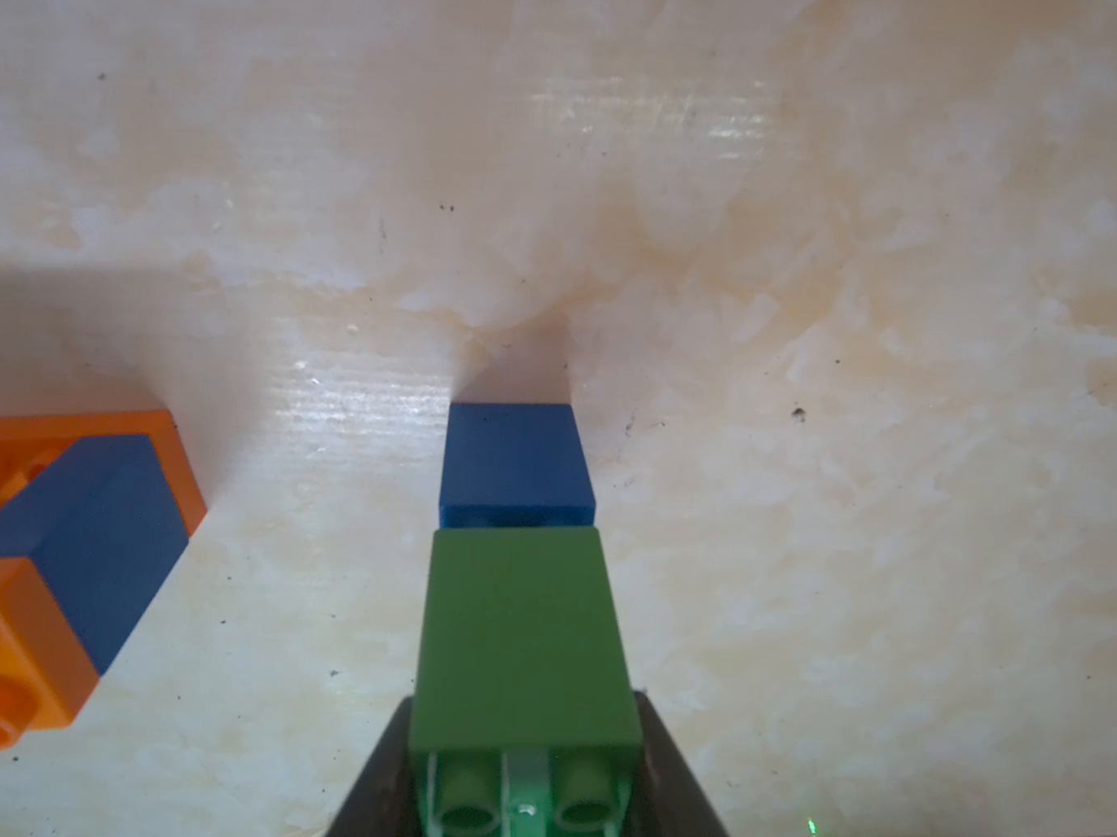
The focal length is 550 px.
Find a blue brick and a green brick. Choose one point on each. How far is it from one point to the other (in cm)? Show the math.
Blue brick: at (514, 464), depth ~ 11.7 cm
Green brick: at (522, 623), depth ~ 7.6 cm
Gap across the image ~ 1.7 cm
Depth gap = 11.7 - 7.6 = 4.1 cm
Total distance = sqrt(gap across the image**2 + depth gap**2) = sqrt(1.7**2 + 4.1**2) = 4.4 cm
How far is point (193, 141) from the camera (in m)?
0.111
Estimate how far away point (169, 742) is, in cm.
19.9
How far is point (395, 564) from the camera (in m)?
0.166
